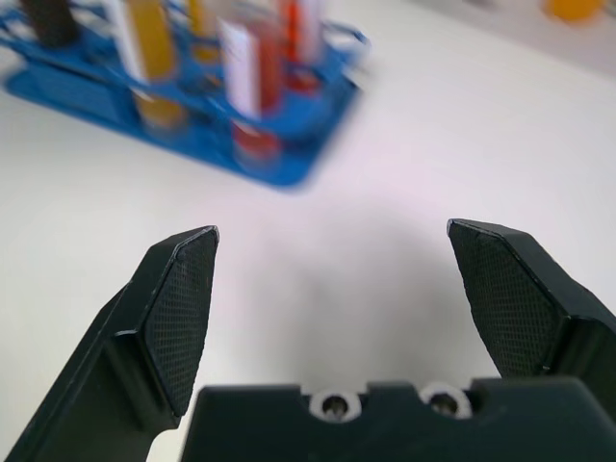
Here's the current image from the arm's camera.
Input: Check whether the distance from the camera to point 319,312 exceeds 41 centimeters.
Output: No.
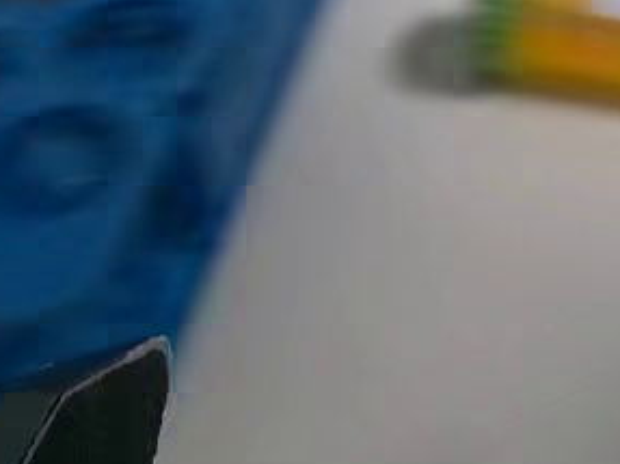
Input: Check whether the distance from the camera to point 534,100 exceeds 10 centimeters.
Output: Yes.
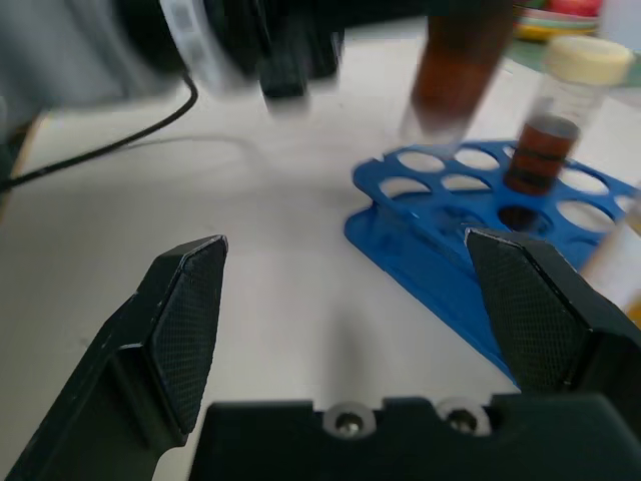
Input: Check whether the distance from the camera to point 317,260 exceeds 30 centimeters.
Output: No.
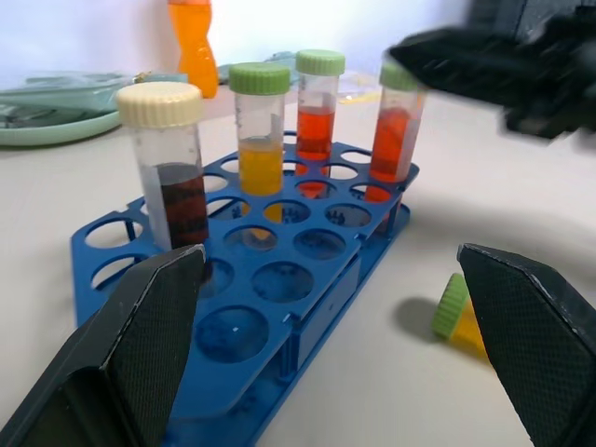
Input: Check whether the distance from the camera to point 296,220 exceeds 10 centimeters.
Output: Yes.
